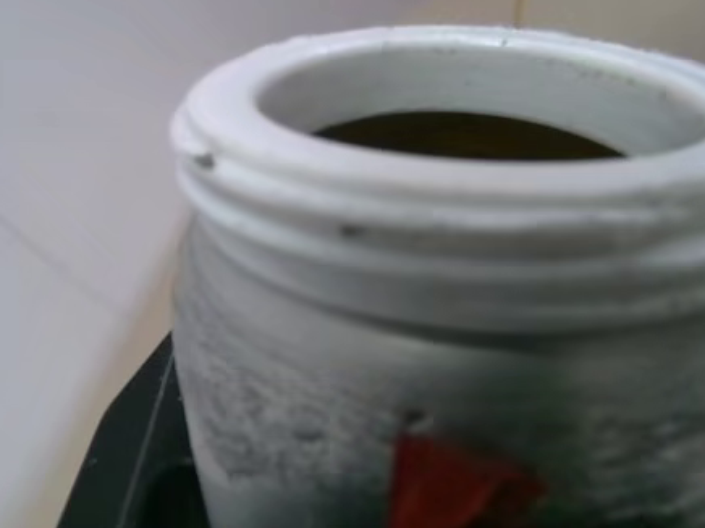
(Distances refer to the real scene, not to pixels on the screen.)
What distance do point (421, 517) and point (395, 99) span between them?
43 mm

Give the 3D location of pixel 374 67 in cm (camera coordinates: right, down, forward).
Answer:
(0.2, -2.1, 6.7)

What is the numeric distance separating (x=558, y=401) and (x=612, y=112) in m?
0.030

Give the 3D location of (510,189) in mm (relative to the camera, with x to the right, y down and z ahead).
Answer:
(16, -7, 64)

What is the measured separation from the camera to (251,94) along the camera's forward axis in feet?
0.199

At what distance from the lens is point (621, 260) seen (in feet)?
0.211

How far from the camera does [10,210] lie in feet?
1.777

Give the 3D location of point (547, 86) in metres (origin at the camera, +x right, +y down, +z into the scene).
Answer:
(0.020, -0.019, 0.067)

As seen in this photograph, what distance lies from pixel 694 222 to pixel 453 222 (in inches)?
0.89

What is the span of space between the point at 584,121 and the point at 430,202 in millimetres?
20

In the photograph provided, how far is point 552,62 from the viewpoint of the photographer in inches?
2.60

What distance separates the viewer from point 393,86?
0.068 meters

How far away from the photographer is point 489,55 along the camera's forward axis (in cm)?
6.7

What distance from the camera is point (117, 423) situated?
0.065 m

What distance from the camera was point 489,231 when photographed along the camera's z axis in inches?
2.47

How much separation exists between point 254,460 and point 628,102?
5.1 cm

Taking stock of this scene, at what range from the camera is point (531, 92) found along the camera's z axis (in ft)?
0.222
